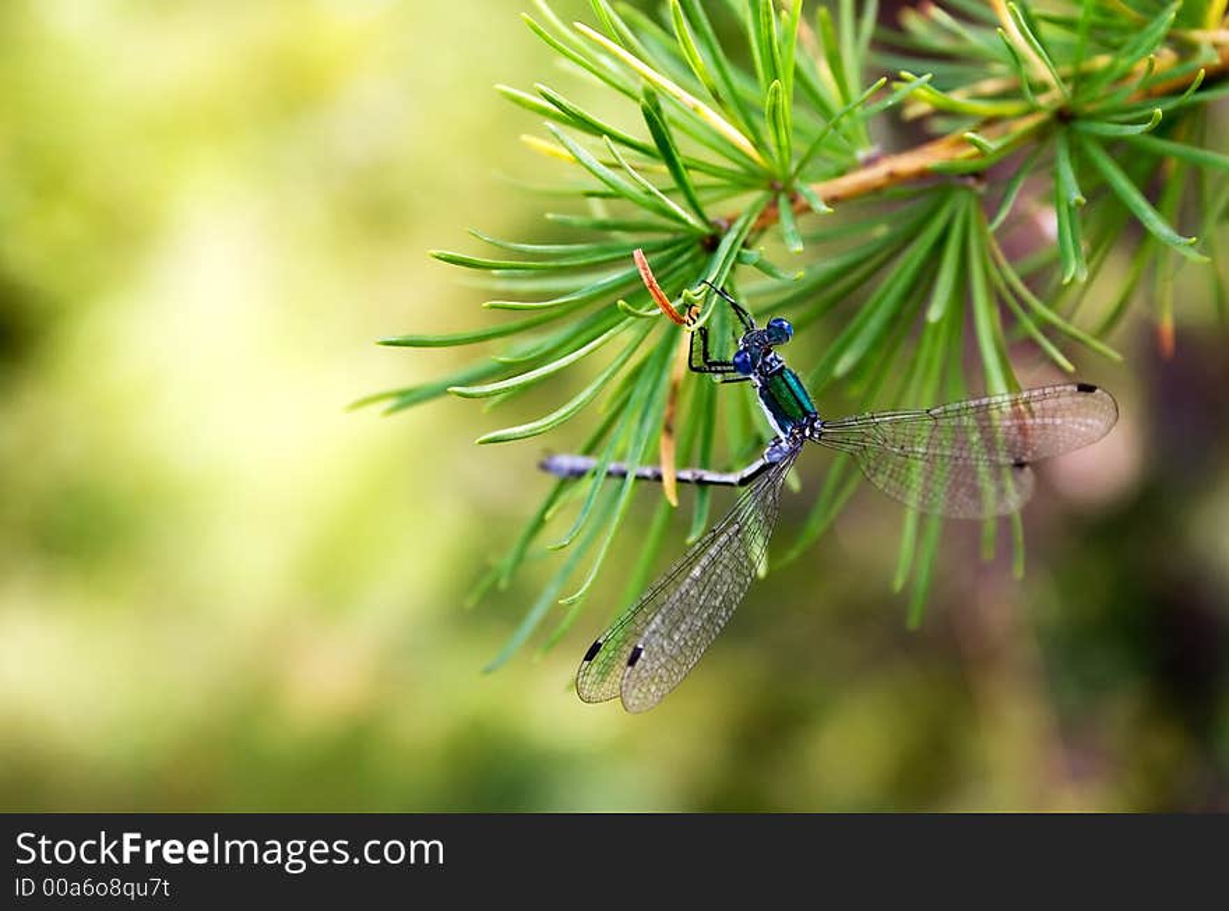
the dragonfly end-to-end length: 4 cm.
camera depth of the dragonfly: 11 cm.
